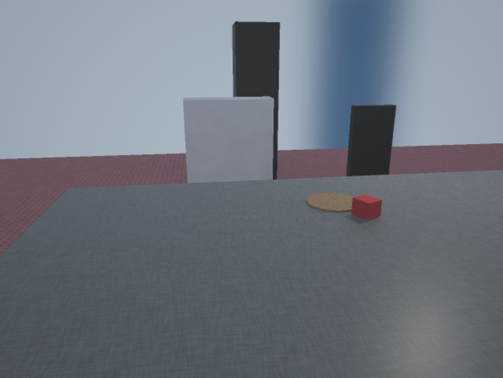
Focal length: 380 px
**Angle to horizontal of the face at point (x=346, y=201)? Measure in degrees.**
0

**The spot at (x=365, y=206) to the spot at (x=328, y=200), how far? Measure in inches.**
4.0

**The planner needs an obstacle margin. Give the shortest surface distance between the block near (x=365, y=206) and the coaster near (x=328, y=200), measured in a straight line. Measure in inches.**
0.4

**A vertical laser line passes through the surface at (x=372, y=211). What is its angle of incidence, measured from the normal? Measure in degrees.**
90

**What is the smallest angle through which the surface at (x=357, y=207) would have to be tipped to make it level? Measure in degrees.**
90

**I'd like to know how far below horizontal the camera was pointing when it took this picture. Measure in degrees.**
18

